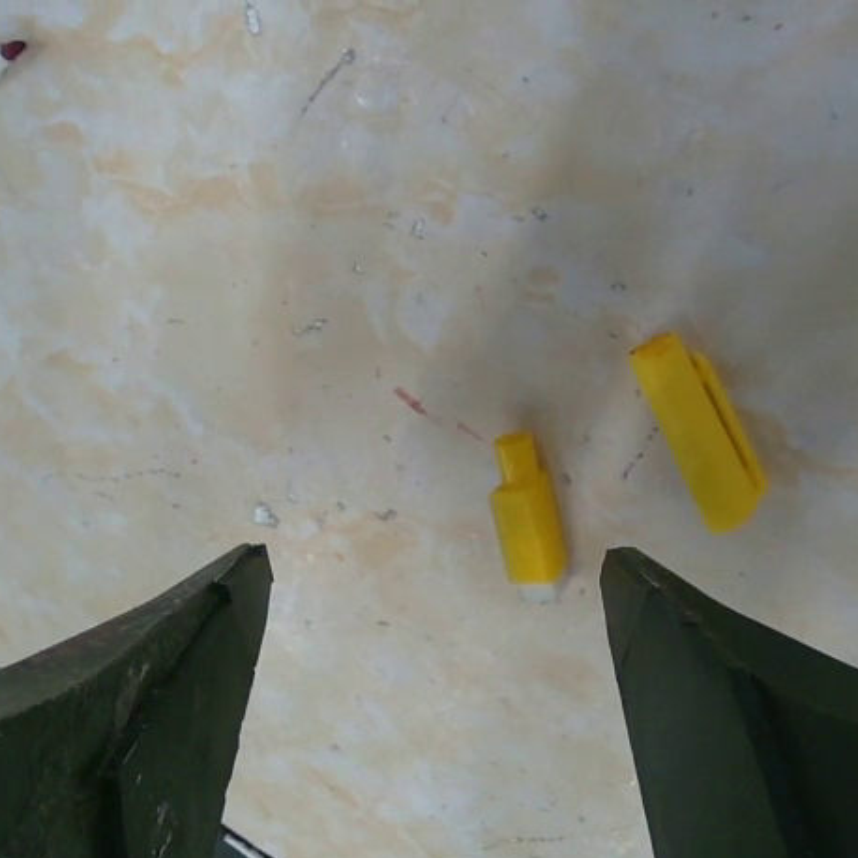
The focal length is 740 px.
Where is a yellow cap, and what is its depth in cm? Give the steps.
Pixel: (679, 383)
Edges: (657, 335), (745, 520)
Apparent span = sqrt((745 - 657)**2 + (520 - 335)**2) = 205 px
Actual span ~ 4.2 cm
Distance = focal length * actual span / apparent span = 740 * 4.2 / 205 = 15.2 cm
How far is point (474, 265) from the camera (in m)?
0.162
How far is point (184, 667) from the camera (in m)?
0.099
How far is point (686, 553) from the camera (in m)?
0.169
